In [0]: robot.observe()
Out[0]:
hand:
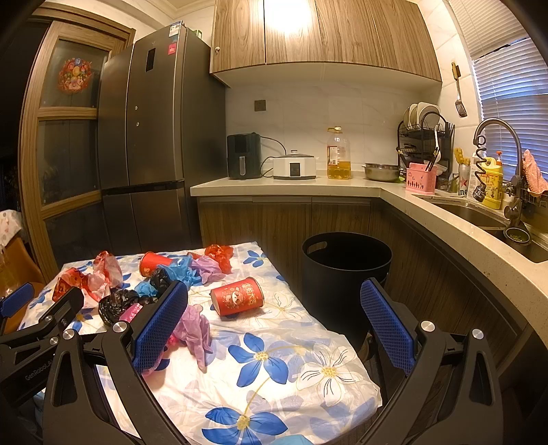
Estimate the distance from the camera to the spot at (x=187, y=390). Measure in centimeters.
Looks like 21.3 centimetres.

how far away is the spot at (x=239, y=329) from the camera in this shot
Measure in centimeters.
The spot at (x=239, y=329) sits about 33.3 centimetres away.

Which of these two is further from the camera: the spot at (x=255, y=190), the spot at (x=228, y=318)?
The spot at (x=255, y=190).

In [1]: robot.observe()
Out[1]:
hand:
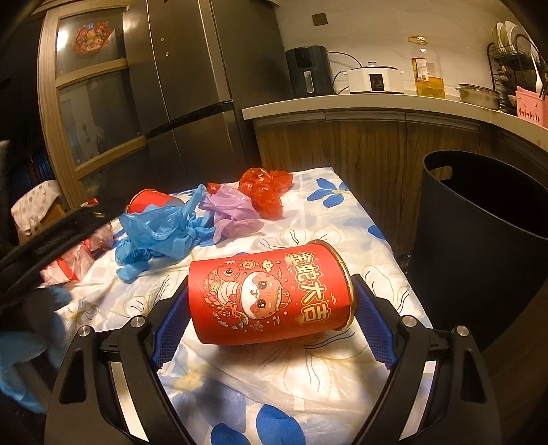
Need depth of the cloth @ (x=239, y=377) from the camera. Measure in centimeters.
About 11.4 centimetres.

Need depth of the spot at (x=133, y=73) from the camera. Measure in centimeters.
80.3 centimetres from the camera.

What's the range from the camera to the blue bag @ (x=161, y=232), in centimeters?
It's 20.3 centimetres away.

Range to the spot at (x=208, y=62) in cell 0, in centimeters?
About 104.3 centimetres from the camera.

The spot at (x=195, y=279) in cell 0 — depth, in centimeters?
45.7 centimetres, roughly.

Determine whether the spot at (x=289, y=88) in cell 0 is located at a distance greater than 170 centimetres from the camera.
No

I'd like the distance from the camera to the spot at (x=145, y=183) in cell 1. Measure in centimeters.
The depth is 119.9 centimetres.

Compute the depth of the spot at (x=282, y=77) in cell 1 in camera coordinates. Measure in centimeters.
102.9 centimetres.

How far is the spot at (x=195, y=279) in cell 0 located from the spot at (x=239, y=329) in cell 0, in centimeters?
Around 18.3 centimetres, point to point.

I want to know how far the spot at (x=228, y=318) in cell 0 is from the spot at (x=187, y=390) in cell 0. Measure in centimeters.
That's roughly 16.1 centimetres.

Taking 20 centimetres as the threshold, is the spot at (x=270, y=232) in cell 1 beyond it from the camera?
Yes

